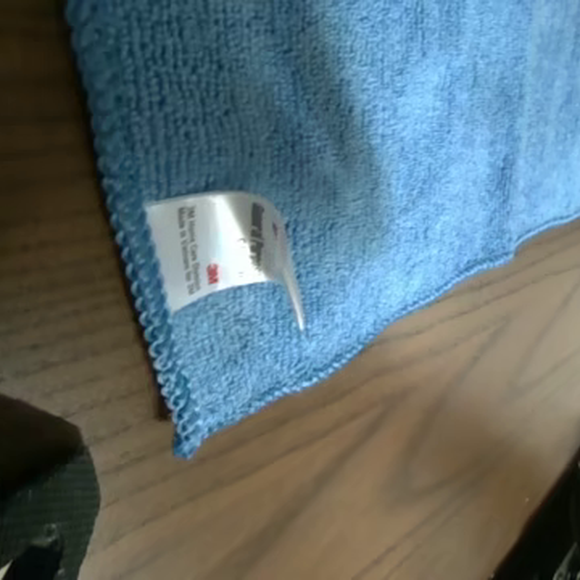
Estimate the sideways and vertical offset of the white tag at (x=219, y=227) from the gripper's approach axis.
left: 2.0 cm, then up: 3.8 cm
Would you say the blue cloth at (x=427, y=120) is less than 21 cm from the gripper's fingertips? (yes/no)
yes
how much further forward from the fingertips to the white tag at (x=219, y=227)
2.7 cm
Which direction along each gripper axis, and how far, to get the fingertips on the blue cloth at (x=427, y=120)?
right: 2.8 cm, then up: 5.1 cm, then forward: 8.1 cm
